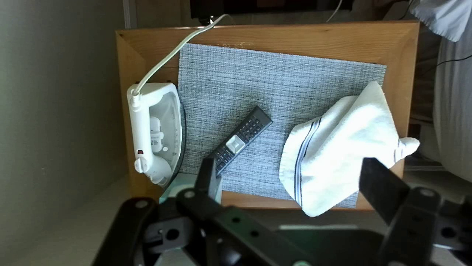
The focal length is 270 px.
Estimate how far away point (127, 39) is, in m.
0.612
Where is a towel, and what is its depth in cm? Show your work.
Pixel: (353, 134)
Opposite edges: (284, 187), (391, 114)
Size in the image = sqrt((391 - 284)^2 + (187 - 114)^2) = 130 px
Actual size: about 27.5 cm
Depth = focal length * actual size / size in the image = 270 * 27.5 / 130 = 57.1 cm
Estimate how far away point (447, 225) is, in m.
0.112
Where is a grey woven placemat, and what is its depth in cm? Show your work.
Pixel: (233, 79)
Opposite edges: (268, 196), (283, 54)
Size in the image = sqrt((283 - 268)^2 + (196 - 54)^2) = 143 px
Actual size: about 33.2 cm
Depth = focal length * actual size / size in the image = 270 * 33.2 / 143 = 62.7 cm
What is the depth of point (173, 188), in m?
0.616
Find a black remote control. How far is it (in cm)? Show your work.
Pixel: (256, 122)
Opposite edges: (230, 133), (245, 148)
Size in the image = sqrt((245 - 230)^2 + (148 - 133)^2) = 21 px
Actual size: about 4.7 cm
Depth = focal length * actual size / size in the image = 270 * 4.7 / 21 = 60.4 cm
